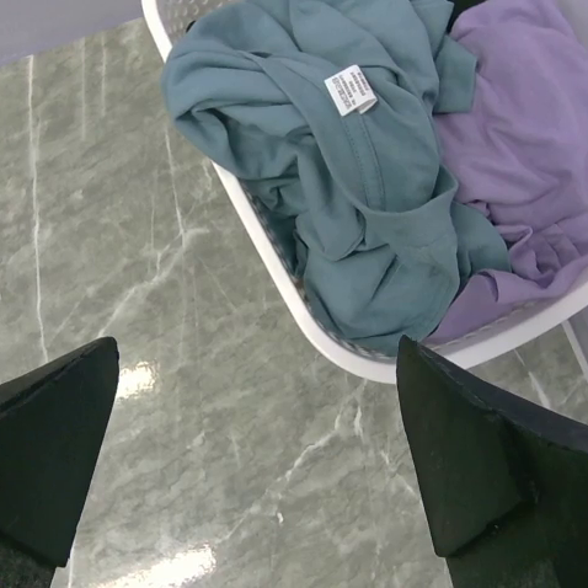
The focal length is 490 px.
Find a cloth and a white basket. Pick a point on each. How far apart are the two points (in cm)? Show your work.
Cloth: at (389, 250), depth ≈ 28.7 cm
White basket: at (528, 322), depth ≈ 29.1 cm
Gap across the image ≈ 9.6 cm
Depth gap = 29.1 − 28.7 = 0.4 cm
Total distance = √(gap across the image² + depth gap²) = √(9.6² + 0.4²) = 9.6 cm
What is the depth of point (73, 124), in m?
0.398
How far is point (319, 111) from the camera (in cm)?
26.2
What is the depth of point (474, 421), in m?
0.091
